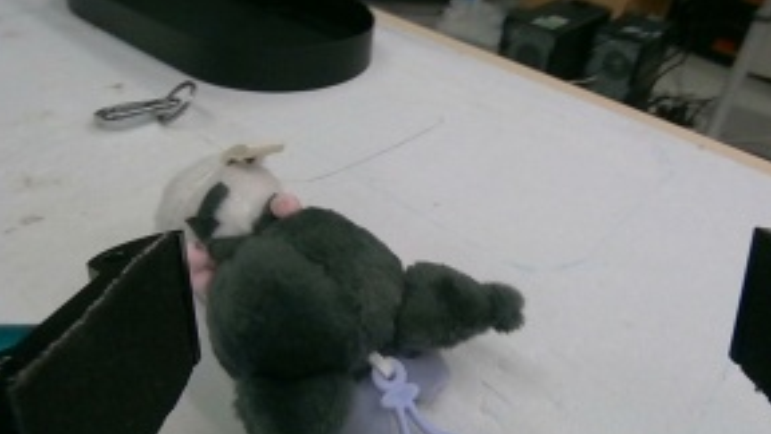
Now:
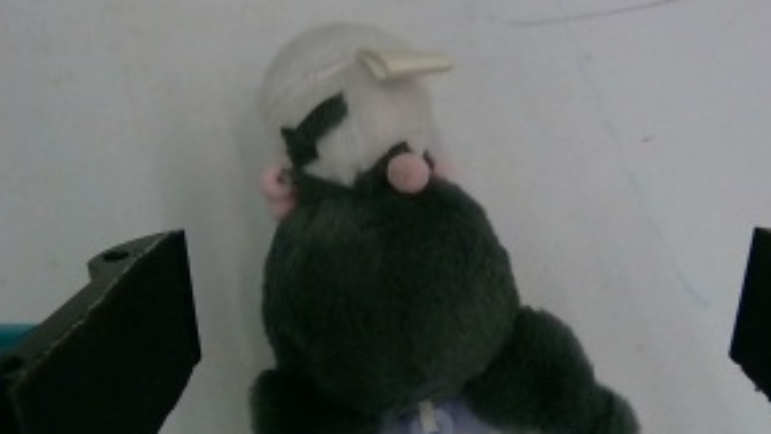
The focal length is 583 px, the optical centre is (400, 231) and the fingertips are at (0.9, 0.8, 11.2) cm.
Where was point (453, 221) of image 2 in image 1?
[329, 214]
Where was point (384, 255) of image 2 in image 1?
[293, 243]
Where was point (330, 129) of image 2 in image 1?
[222, 202]
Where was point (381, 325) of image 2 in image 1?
[313, 277]
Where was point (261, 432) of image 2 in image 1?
[258, 410]
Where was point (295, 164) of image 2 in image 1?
[204, 238]
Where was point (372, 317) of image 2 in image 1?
[304, 276]
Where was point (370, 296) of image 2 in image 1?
[297, 264]
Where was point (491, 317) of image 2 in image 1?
[385, 257]
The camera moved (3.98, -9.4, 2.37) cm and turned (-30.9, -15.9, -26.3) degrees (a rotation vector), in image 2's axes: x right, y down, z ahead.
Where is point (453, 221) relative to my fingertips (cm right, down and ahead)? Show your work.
Same point in image 1: (329, 214)
Lens distortion: small
Corrected for the turn = (329, 214) rotated by (30.9, 15.9, 26.3) degrees = (594, -129)
Parallax in y = -129 - 221 = -350 px
Pixels from centre = -129 - 231 = -360 px
Depth = (focal length · move down - pixels from centre · move ahead) / parallax = (583 · (-9.4) - (-360) · 2.37) / (-350) = (-5480.2 - (-853.2)) / (-350) = -4627 / (-350) = 13.2 cm
Right of the camera = (x - centre x) · depth / focal length = (453 - 400) · 13.2 / 583 = 1.2 cm
Down from the camera = (y - centre y) · depth / focal length = (221 - 231) · 13.2 / 583 = -0.2 cm
From the fingertips = (right, down, depth) - fingertips = (1.2, -0.2, 13.2) - (0.9, 0.8, 11.2) = (0.3, -1.0, 2.0) cm
Between the fingers? no
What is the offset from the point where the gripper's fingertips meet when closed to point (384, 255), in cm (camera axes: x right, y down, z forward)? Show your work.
Same point in image 1: (293, 243)
Lens distortion: small
Corrected for the turn = (293, 243) rotated by (30.9, 15.9, 26.3) degrees = (538, -109)
Parallax in y = -109 - 255 = -364 px
Pixels from centre = -109 - 231 = -340 px
Depth = (focal length · move down - pixels from centre · move ahead) / parallax = (583 · (-9.4) - (-340) · 2.37) / (-364) = (-5480.2 - (-805.8)) / (-364) = -4674.4 / (-364) = 12.8 cm
Right of the camera = (x - centre x) · depth / focal length = (384 - 400) · 12.8 / 583 = -0.4 cm
Down from the camera = (y - centre y) · depth / focal length = (255 - 231) · 12.8 / 583 = 0.5 cm
From the fingertips = (right, down, depth) - fingertips = (-0.4, 0.5, 12.8) - (0.9, 0.8, 11.2) = (-1.3, -0.3, 1.6) cm
Between the fingers? no
